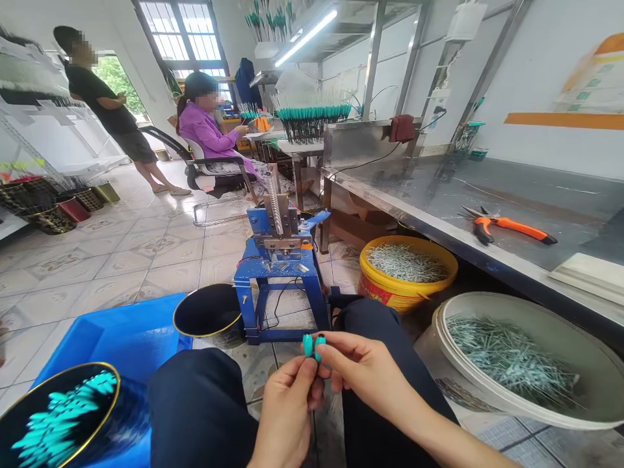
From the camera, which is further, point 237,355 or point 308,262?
point 237,355

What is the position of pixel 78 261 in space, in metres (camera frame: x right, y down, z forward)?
(-1.724, 0.267, 1.404)

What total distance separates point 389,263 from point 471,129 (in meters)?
0.804

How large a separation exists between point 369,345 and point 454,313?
2.260ft

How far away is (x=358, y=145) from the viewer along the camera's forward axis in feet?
2.911

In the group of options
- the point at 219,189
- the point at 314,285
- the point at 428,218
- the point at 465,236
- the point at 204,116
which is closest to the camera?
the point at 465,236

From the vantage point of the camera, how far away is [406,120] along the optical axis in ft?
2.642

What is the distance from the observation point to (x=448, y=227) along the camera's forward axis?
1.419 feet

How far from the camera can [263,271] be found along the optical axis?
542 mm

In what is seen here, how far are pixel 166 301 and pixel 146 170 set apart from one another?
90.00 inches

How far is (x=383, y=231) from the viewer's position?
131.7 cm

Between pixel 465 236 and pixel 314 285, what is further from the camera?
pixel 314 285

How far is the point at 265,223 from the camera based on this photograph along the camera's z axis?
43.5 centimetres

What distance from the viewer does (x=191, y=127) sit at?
4.004 ft

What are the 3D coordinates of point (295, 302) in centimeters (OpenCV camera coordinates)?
(-8.0, 42.8, 97.8)

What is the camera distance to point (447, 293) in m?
0.809

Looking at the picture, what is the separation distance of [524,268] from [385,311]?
0.241m

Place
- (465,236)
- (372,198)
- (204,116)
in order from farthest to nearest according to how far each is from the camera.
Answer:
(204,116) → (372,198) → (465,236)

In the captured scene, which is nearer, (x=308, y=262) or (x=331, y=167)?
(x=308, y=262)

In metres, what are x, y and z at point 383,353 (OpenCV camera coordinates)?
(0.077, 0.175, 0.236)

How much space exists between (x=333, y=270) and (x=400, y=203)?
2.417 feet

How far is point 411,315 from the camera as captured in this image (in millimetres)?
918

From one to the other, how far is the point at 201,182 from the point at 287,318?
1307 mm
